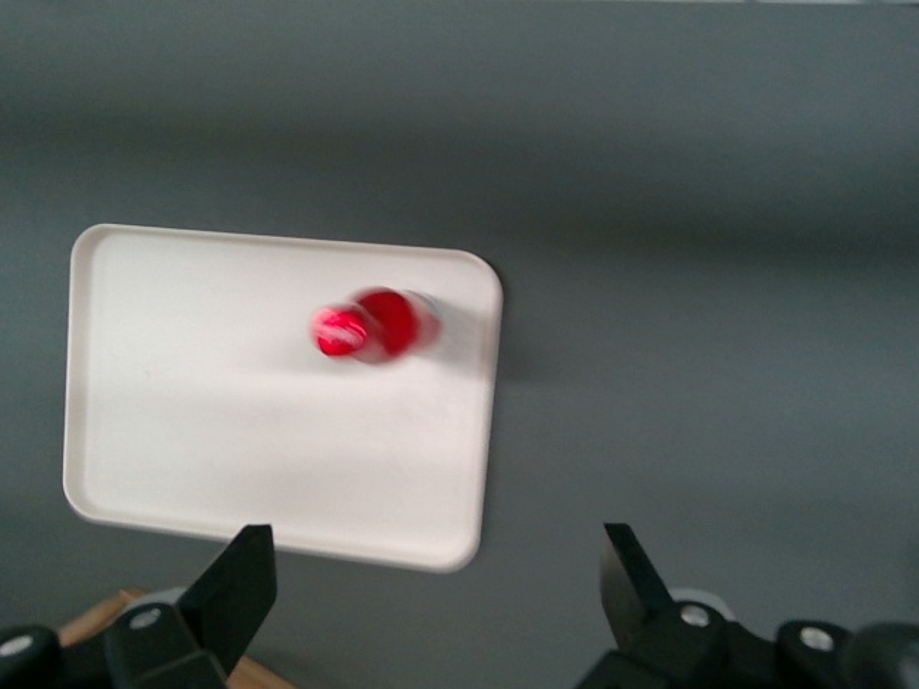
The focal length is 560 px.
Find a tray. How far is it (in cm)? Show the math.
Location: (216, 416)
Opposite edges: (67, 375), (491, 415)
Span in pixels = √((491 - 67)² + (415 - 375)²) = 426 px
Physical span ≈ 38.7 cm
Depth = focal length × physical span / span in pixels = 560 × 38.7 / 426 = 50.9 cm
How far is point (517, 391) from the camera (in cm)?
46.7
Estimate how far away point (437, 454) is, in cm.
47.4
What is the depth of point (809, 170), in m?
0.44
